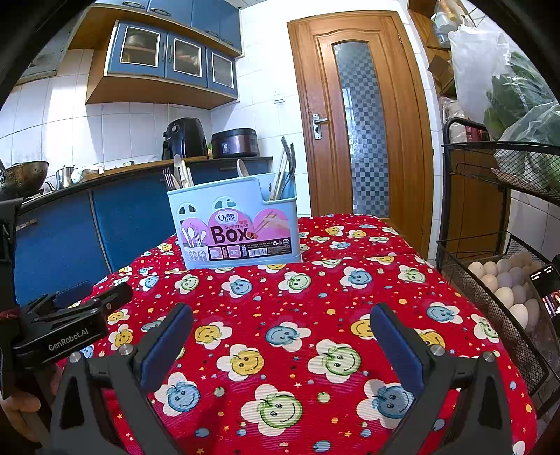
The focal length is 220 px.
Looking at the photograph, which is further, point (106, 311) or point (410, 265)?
point (410, 265)

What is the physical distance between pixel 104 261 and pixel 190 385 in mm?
643

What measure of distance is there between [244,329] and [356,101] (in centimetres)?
146.3

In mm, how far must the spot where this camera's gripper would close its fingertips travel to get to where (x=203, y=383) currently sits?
94

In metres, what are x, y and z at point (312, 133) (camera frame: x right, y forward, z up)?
(0.211, 1.299, 0.738)

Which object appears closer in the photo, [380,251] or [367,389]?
[367,389]

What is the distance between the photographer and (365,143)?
1208mm

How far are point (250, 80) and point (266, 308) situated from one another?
68.59 inches

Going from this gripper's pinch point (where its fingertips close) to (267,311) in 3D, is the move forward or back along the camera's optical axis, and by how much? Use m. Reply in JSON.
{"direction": "forward", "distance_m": 0.088}

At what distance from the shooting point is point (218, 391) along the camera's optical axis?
0.410 feet

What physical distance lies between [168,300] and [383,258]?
0.30 m

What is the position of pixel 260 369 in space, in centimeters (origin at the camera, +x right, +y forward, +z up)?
(-1.5, 14.4, -9.7)

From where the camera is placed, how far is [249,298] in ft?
0.81

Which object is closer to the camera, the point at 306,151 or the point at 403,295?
the point at 403,295

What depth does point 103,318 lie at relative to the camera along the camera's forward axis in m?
0.10

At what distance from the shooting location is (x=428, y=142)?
1024 millimetres

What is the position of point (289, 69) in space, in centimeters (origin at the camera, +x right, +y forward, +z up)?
(6.1, 118.3, 125.6)

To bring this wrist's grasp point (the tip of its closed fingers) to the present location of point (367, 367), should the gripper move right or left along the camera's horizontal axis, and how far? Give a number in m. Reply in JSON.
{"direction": "right", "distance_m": 0.062}

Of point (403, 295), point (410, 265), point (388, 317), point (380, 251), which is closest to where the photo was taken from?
point (388, 317)

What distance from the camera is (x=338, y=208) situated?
1426 mm

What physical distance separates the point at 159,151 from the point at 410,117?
1644mm

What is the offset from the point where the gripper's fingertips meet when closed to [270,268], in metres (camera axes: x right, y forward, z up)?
(-0.015, 0.159, 0.002)

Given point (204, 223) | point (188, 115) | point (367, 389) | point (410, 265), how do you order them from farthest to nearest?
point (188, 115) → point (204, 223) → point (410, 265) → point (367, 389)

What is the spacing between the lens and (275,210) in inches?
11.29

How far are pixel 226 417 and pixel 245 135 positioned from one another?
142.1cm

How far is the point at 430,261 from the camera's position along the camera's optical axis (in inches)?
50.11

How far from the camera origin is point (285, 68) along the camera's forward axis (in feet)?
3.90
